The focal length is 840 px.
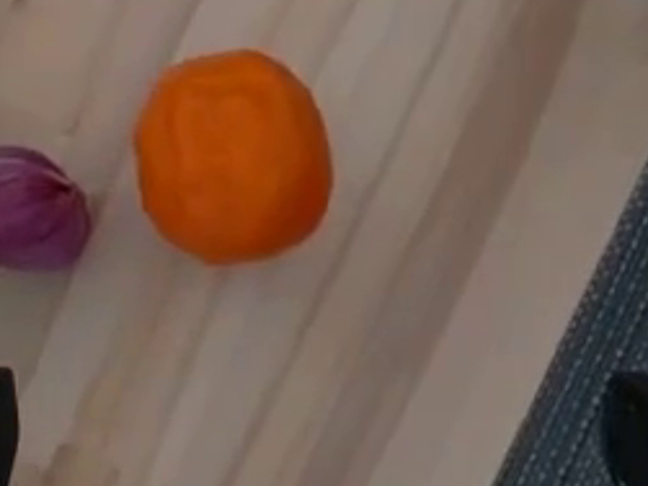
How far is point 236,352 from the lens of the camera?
32.9cm

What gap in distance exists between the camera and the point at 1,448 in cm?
9.6

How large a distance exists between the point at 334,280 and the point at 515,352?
0.078 metres

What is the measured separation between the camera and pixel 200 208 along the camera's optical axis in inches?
10.51

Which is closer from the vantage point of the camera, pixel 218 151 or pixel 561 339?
pixel 218 151

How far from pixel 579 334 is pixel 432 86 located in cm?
11.5

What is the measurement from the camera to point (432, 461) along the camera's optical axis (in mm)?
335

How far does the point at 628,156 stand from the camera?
0.349 meters

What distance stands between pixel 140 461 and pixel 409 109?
17.6 centimetres

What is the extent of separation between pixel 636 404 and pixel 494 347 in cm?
23.8

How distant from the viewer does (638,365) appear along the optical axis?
34.5 cm

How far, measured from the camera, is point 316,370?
332 mm

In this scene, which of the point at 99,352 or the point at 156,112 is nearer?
the point at 156,112

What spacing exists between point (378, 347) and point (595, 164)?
0.375 ft

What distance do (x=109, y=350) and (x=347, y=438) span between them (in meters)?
0.100

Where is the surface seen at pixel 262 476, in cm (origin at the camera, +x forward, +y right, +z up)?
(32.8, -2.5, -9.3)

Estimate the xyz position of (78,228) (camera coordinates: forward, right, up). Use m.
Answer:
(0.292, -0.088, 0.005)

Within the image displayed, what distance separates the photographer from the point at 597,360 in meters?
0.344

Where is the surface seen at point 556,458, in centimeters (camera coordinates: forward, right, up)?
(34.0, 9.2, -8.6)

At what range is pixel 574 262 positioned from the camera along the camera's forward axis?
13.57 inches

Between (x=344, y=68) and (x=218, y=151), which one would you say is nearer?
(x=218, y=151)
